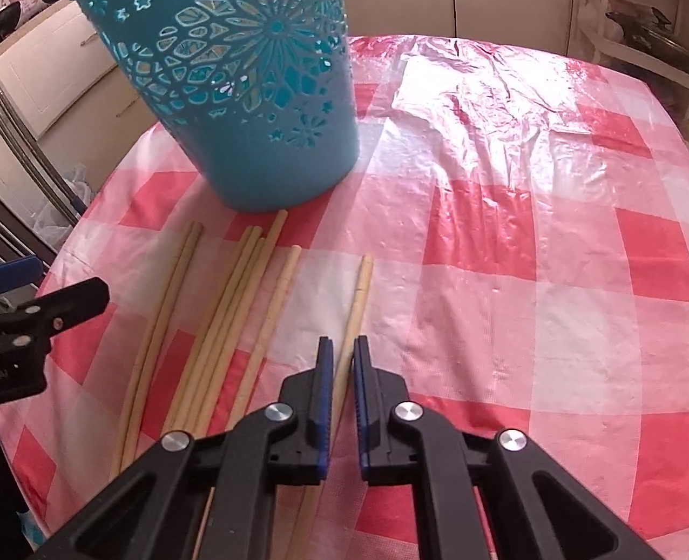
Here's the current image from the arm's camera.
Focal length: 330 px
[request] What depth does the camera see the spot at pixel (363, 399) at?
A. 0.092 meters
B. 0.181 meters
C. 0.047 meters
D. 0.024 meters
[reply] A
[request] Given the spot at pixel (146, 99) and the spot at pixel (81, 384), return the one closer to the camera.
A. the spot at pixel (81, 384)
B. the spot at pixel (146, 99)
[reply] B
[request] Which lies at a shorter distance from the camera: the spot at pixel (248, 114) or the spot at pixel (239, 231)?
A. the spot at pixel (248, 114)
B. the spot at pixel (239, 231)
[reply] A
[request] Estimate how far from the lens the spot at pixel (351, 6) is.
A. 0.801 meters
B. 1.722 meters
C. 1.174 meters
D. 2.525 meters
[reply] A
